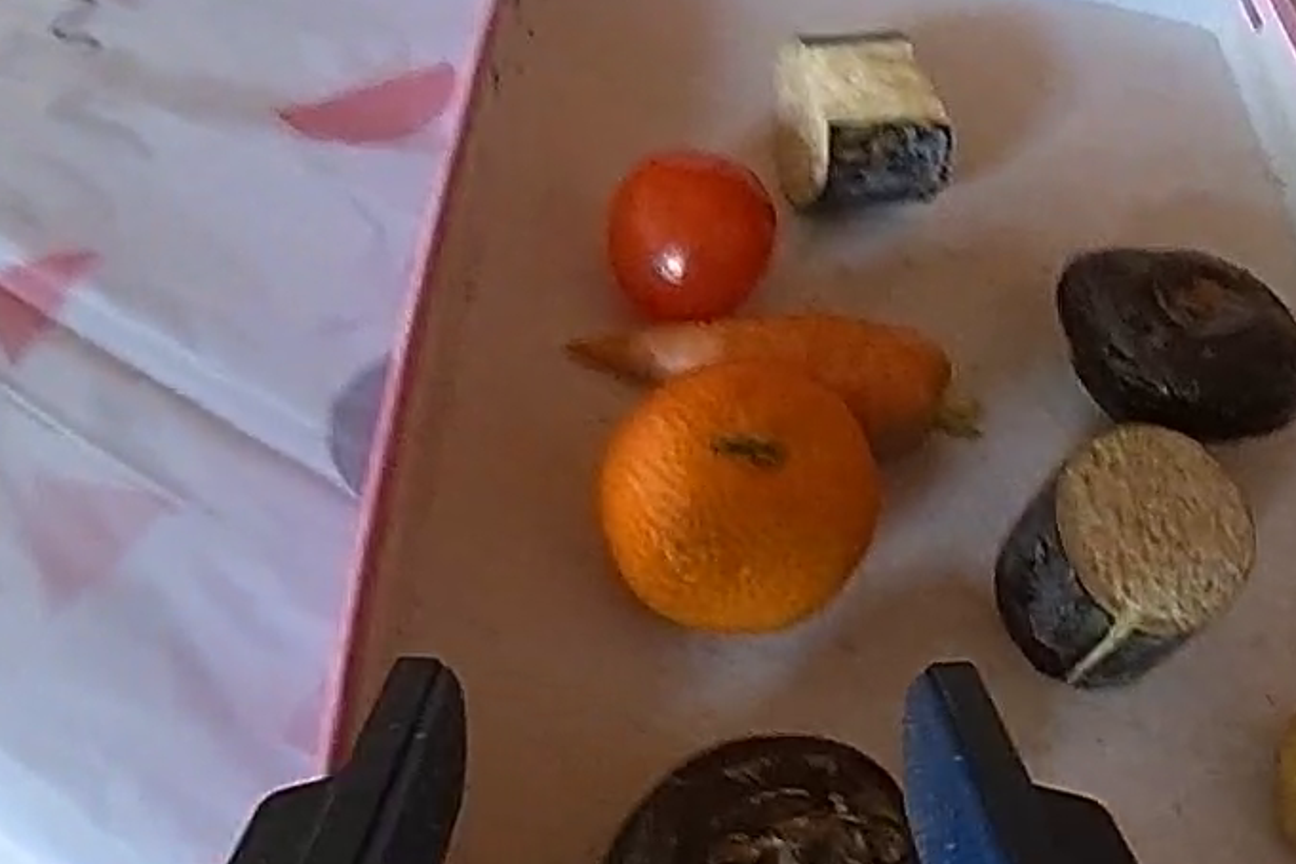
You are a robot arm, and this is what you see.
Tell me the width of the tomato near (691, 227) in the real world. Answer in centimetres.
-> 2.8 cm
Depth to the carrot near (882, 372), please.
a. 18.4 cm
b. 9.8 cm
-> a
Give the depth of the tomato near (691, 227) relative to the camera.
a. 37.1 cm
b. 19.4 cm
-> b
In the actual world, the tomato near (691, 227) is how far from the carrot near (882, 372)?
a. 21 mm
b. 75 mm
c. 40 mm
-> c
